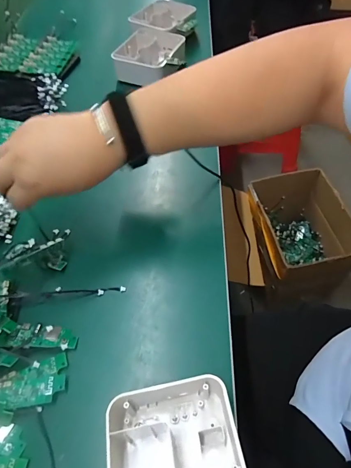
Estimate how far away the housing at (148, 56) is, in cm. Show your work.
Endpoints: (111, 56), (185, 56)
Real size ≈ 13.9 cm
Apparent size = 185 − 111 = 74 px
Focal length ≈ 310 px
Depth = focal length × real size ÷ apparent size = 310 × 13.9 ÷ 74 = 58.2 cm
